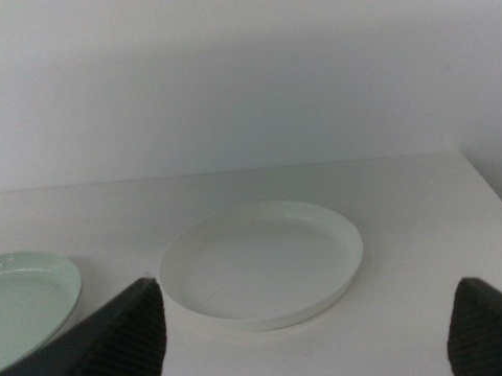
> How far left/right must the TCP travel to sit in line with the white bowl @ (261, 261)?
2.5 centimeters to the left
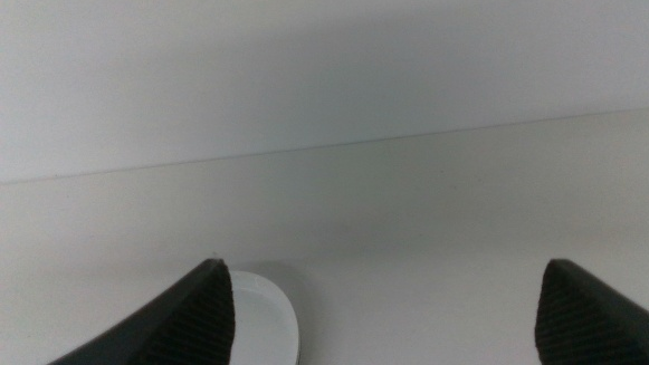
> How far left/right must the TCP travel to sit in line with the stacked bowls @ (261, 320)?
10.0 centimeters to the left
